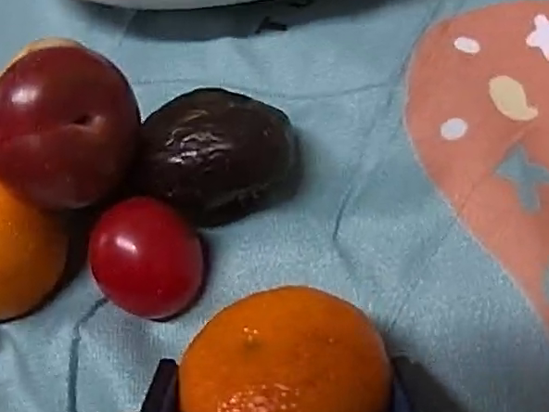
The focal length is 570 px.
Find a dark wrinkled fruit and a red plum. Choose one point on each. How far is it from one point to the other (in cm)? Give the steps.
Dark wrinkled fruit: at (217, 162), depth ≈ 14.0 cm
Red plum: at (61, 128), depth ≈ 12.4 cm
Difference in the image plane ≈ 3.6 cm
Depth difference = 14.0 − 12.4 = 1.6 cm
Total distance = √(difference in the image plane² + depth difference²) = √(3.6² + 1.6²) = 3.9 cm
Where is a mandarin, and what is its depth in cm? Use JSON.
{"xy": [285, 394], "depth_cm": 9.8}
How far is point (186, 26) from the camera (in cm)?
20.3
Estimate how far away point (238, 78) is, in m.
0.18
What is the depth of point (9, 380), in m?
0.15
